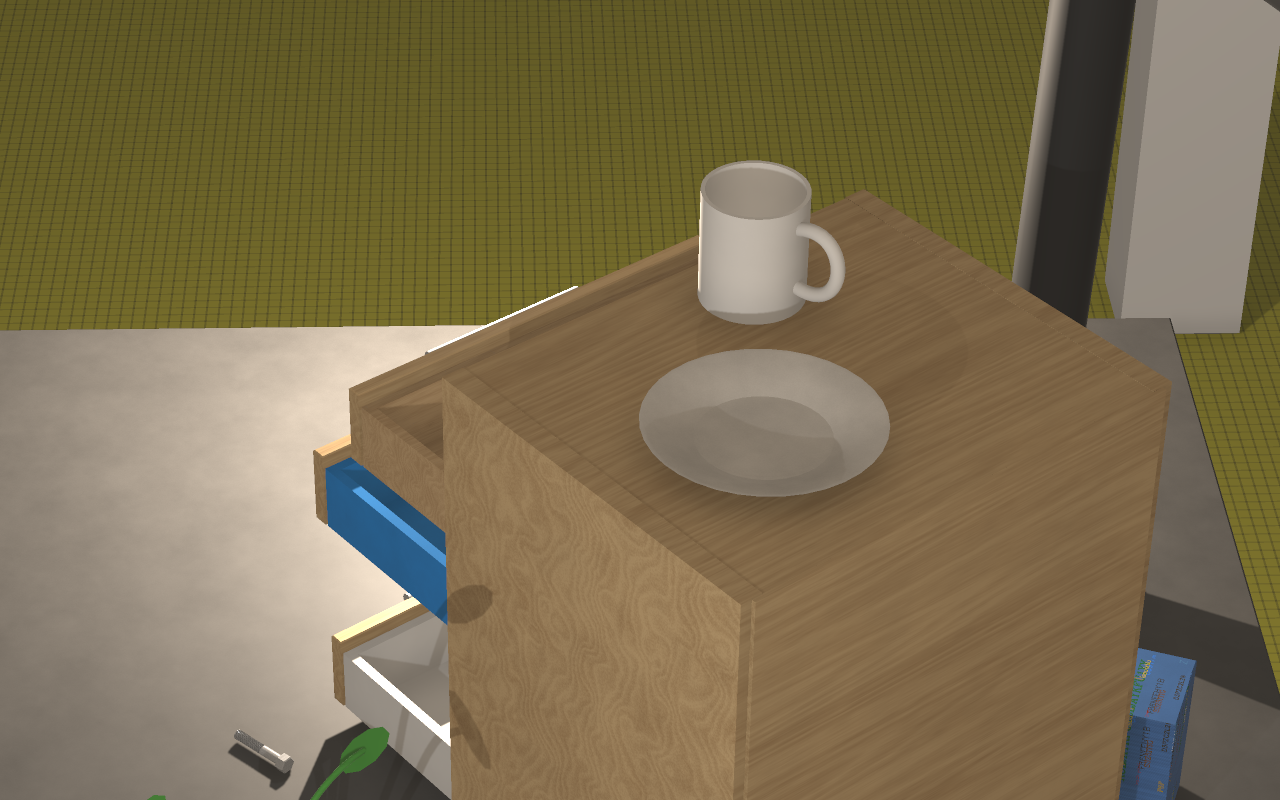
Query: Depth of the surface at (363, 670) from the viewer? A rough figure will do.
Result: roughly 2.6 metres
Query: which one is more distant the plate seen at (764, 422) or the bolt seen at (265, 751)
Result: the bolt
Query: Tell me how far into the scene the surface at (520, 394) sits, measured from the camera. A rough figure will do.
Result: roughly 2.3 metres
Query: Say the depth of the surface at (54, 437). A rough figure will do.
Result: roughly 3.0 metres
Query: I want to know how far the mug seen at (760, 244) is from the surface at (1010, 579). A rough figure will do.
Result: roughly 0.3 metres
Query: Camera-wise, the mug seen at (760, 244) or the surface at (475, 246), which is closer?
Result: the mug seen at (760, 244)
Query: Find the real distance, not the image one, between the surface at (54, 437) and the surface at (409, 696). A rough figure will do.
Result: roughly 0.5 metres
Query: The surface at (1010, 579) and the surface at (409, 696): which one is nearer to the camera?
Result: the surface at (1010, 579)
